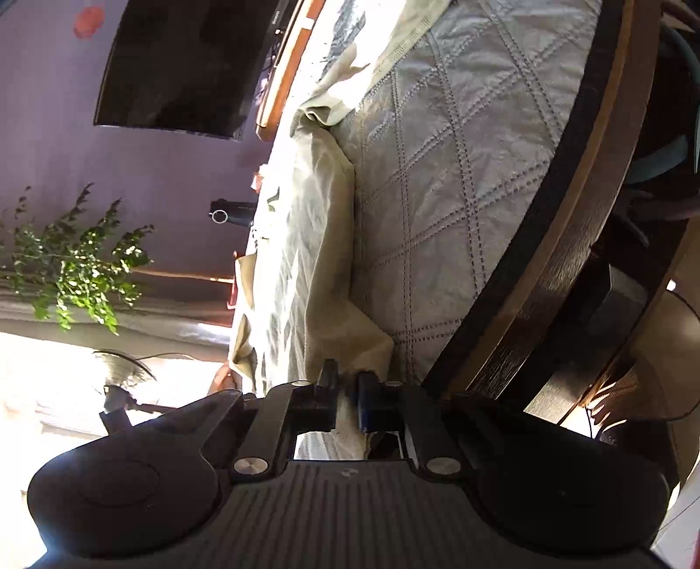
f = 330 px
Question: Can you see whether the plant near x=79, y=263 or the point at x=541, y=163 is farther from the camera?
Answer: The plant near x=79, y=263 is more distant.

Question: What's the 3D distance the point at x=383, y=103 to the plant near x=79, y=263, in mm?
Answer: Straight line: 1310 millimetres.

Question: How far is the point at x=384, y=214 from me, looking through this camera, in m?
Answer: The camera is 0.181 metres from the point at x=384, y=214.

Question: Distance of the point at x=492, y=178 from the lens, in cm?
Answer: Depth: 10.9 centimetres.

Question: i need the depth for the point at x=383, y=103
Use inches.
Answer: About 7.7 inches from the camera.

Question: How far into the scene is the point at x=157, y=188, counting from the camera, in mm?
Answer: Looks like 1181 millimetres.

